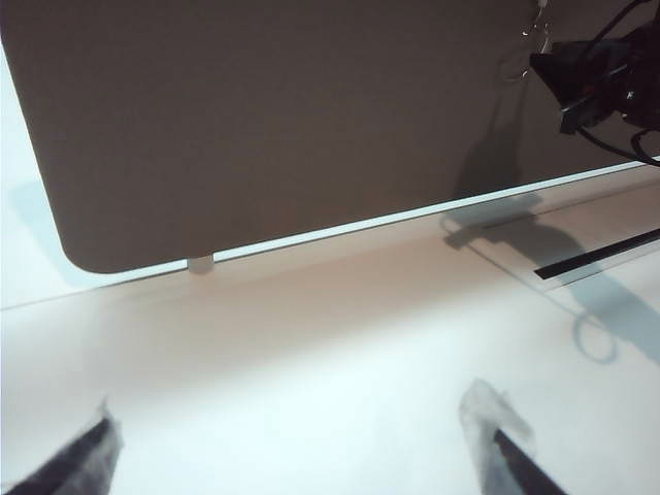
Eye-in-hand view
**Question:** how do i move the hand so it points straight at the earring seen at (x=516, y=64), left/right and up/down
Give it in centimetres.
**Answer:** 17 centimetres to the right and 2 centimetres up should do it.

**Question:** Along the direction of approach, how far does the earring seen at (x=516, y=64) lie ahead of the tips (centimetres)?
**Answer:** 41 centimetres from the fingertips.

